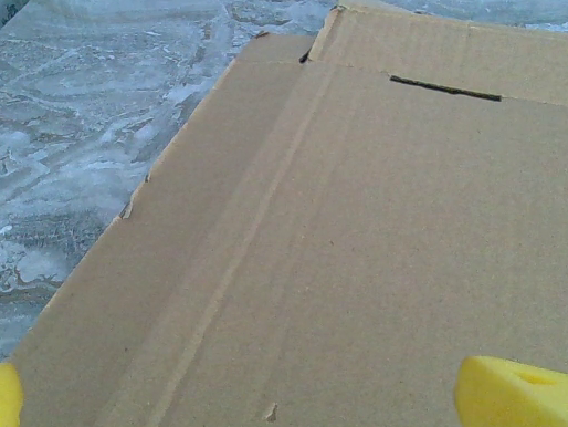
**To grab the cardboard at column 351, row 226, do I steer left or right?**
Right

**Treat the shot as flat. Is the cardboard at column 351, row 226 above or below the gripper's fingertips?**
Above

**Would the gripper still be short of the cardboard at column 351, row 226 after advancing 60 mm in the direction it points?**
Yes

